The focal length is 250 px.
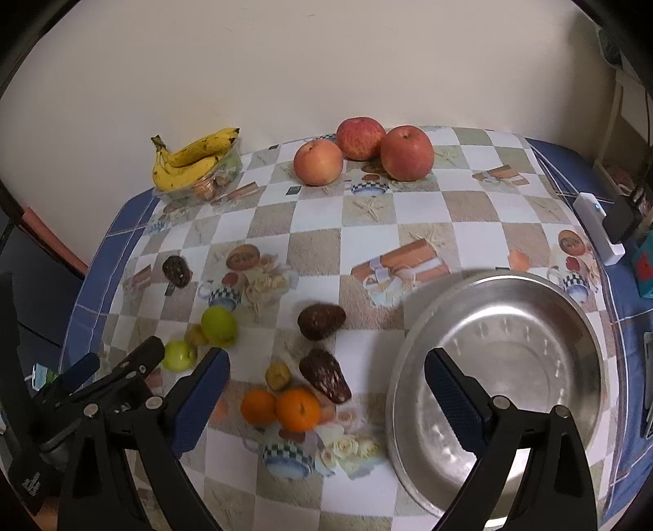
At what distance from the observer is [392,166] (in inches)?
11.98

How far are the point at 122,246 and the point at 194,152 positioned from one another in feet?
1.012

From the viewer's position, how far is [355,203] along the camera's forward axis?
12.49 inches

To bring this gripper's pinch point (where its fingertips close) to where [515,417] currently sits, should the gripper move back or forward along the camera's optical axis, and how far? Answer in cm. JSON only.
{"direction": "back", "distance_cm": 7.5}

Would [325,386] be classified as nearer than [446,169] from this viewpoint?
Yes

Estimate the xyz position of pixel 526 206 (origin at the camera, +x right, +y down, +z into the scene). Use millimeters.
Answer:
(272, -101, 247)

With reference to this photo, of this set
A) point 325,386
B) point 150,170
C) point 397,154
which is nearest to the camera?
point 325,386

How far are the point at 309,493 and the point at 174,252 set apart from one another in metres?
0.402

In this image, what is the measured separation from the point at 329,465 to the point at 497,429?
0.186 meters

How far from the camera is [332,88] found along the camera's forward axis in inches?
13.63

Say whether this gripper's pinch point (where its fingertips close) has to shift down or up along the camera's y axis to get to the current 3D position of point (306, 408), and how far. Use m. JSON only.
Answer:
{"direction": "down", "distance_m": 0.069}

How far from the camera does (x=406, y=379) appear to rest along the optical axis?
0.188 metres

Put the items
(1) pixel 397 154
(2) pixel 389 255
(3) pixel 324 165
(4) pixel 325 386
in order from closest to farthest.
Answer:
(4) pixel 325 386 < (2) pixel 389 255 < (1) pixel 397 154 < (3) pixel 324 165

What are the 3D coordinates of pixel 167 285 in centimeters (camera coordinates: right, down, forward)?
(-25.1, 0.7, 34.2)

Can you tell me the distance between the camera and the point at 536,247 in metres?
0.221

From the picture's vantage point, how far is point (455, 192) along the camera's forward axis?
0.952ft

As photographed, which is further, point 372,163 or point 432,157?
point 372,163

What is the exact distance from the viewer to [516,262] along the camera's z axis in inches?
8.84

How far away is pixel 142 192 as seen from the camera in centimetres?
57.6

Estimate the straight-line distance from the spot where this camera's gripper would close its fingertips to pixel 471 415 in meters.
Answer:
0.081

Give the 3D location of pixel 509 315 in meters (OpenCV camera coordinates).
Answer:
(0.188, 0.035, 0.203)

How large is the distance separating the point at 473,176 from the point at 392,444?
36.4 centimetres

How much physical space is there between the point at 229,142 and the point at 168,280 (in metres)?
0.248

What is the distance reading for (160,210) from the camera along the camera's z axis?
47.0cm

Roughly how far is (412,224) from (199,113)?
0.471 meters

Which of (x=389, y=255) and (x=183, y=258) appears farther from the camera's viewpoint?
(x=183, y=258)

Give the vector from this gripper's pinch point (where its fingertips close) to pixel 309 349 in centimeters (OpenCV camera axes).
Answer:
(-1.7, 3.2, 11.6)
